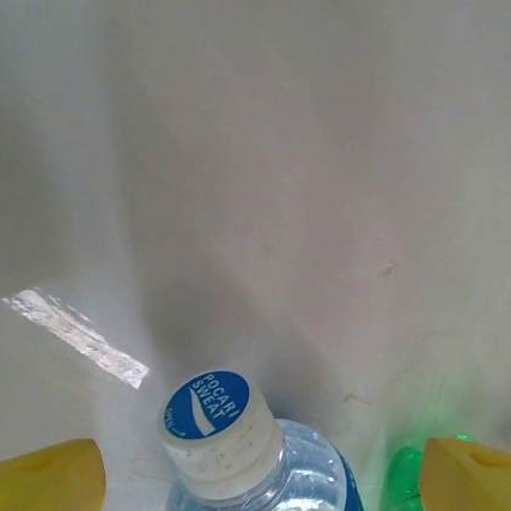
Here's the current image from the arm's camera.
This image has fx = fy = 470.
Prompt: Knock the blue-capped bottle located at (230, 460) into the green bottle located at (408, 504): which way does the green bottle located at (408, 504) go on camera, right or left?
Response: right

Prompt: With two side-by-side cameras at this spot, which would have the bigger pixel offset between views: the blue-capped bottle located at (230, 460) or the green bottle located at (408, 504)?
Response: the blue-capped bottle

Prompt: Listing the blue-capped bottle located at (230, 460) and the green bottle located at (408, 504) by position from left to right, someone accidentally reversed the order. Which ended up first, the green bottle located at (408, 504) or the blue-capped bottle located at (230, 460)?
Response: the green bottle

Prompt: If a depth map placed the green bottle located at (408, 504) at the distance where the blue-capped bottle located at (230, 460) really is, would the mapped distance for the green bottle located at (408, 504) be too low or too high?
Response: too low

